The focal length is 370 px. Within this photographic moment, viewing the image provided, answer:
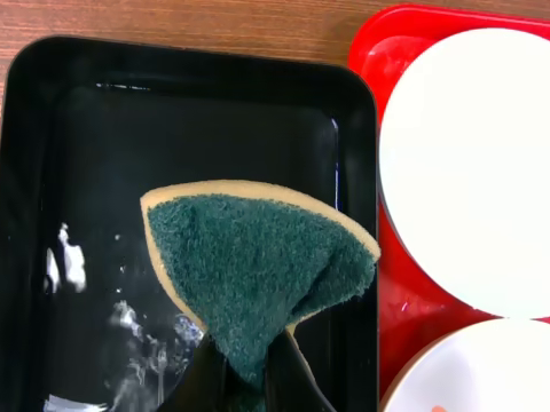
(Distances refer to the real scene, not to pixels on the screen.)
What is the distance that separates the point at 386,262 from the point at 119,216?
0.165m

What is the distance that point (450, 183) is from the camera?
0.254 m

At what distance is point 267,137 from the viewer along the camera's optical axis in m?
0.230

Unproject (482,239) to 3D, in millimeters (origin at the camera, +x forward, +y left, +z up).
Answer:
(255, -137, -22)

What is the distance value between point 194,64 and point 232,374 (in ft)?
0.542

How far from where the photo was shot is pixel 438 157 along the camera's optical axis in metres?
0.254

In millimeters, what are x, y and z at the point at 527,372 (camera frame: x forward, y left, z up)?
(246, -161, -106)

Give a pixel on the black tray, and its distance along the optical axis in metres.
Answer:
(20, 229), 0.179 metres

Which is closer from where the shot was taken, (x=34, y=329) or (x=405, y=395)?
(x=34, y=329)

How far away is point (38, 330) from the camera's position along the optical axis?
190mm

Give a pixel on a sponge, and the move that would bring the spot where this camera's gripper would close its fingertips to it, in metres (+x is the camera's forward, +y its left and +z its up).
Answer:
(254, 269), offset (-0.011, -0.003, 0.020)

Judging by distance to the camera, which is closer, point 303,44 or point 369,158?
point 369,158

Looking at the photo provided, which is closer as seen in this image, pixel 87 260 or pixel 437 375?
pixel 87 260

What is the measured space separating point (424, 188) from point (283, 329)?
0.197m

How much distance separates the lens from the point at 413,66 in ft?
0.814

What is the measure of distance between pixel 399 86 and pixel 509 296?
0.154 m

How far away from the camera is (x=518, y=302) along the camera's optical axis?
0.815ft

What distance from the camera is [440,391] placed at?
0.761 feet

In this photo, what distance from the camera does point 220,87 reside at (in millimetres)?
211
